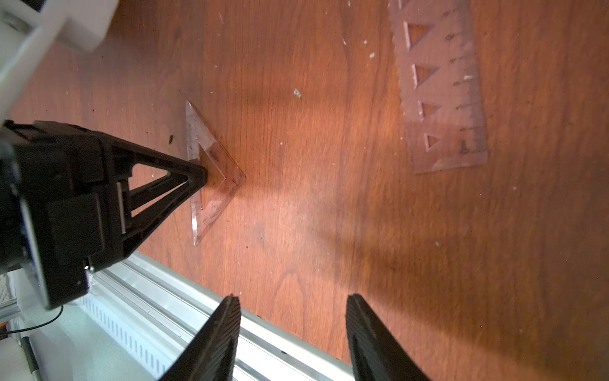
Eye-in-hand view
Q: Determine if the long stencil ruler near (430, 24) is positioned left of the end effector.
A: no
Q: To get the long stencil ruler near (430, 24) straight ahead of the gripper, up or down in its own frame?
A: up
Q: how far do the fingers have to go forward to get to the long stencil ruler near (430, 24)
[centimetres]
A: 5.9
